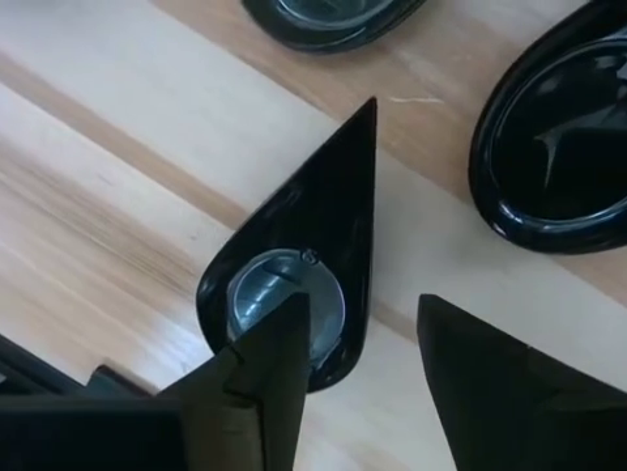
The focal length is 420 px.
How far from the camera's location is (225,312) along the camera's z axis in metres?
0.126

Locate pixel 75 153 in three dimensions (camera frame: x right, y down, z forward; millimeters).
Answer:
(-75, -26, 133)

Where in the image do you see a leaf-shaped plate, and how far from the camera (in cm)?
(598, 130), 9.3 cm

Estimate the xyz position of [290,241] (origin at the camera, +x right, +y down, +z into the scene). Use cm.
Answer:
(-0.6, 0.2, 11.5)

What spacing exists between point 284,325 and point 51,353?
13.3 centimetres

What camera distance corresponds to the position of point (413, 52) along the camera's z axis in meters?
0.103

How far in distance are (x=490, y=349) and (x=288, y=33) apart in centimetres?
8.0

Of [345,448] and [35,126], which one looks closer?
[35,126]

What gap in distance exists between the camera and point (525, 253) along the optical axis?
0.114m

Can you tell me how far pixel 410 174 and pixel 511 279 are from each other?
0.135 ft

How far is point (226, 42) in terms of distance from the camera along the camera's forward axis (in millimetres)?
111

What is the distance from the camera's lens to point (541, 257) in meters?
0.113

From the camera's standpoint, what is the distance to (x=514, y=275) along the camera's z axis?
11.6cm

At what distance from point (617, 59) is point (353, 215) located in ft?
0.219

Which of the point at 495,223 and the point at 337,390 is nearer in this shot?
the point at 495,223

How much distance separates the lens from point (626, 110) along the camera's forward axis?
9.1 cm

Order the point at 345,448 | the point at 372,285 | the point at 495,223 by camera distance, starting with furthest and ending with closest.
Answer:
the point at 345,448 → the point at 372,285 → the point at 495,223

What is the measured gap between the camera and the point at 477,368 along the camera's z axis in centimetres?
7.3
